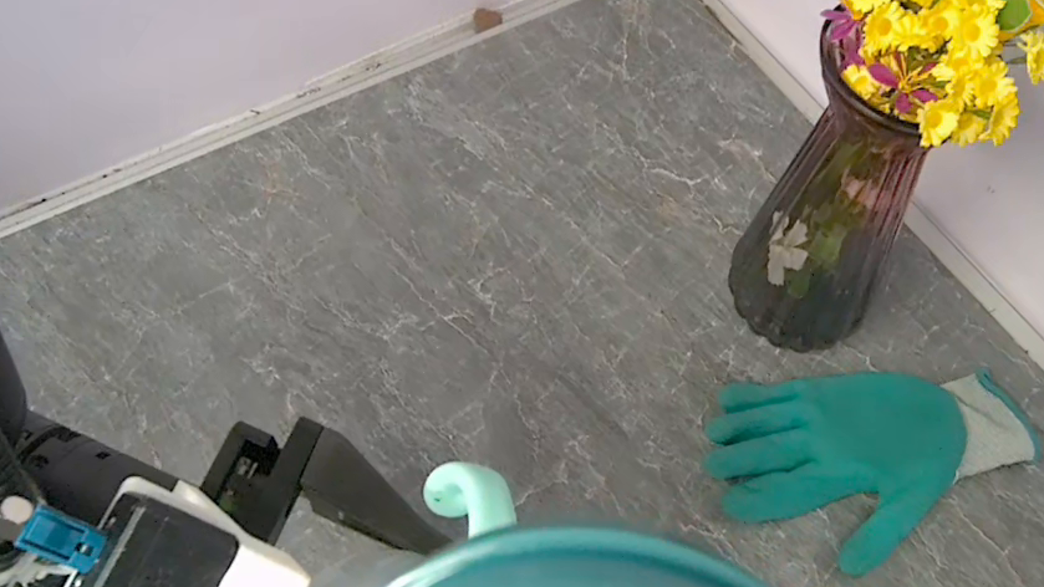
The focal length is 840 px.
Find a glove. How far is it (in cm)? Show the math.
Position in the image: (894, 437)
Endpoints: (731, 485), (1035, 459)
Size in the image = √((1035 - 731)² + (485 - 459)²) = 305 px
Real size ≈ 21.0 cm
Distance = focal length · real size / size in the image = 840 · 21.0 / 305 = 57.8 cm
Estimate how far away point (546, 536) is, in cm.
8.5
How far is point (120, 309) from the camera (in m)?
0.575
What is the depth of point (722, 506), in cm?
53.4
